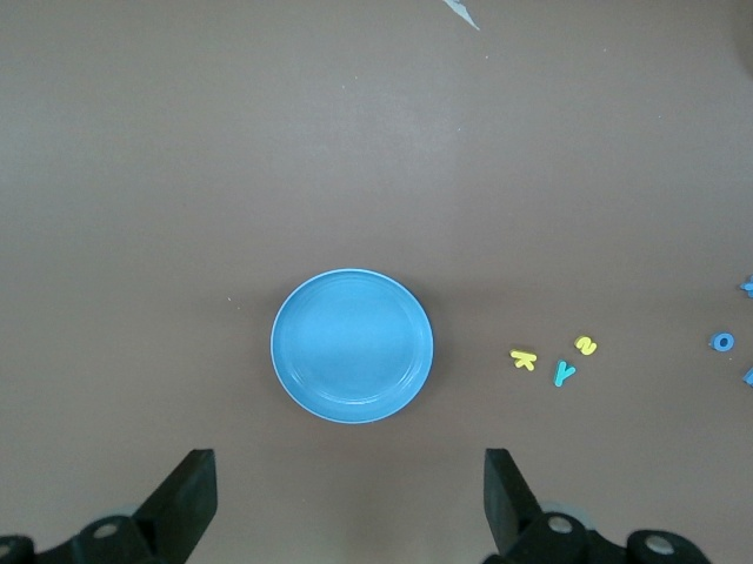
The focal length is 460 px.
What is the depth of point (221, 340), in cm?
58.1
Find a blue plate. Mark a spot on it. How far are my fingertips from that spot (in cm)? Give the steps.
Where the fingertips would meet: at (351, 459), depth ~ 16.4 cm
Blue plate: at (351, 331), depth ~ 57.5 cm
Ahead = object depth - fingertip depth = 57.5 - 16.4 = 41.1 cm
Right of the fingertips ~ -2.6 cm
Down from the fingertips ~ -0.6 cm
Total distance = sqrt(ahead**2 + right**2 + down**2) = sqrt(41.1**2 + (-2.6)**2 + (-0.6)**2) = 41.2 cm
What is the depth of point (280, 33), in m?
0.511
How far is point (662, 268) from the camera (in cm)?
56.5
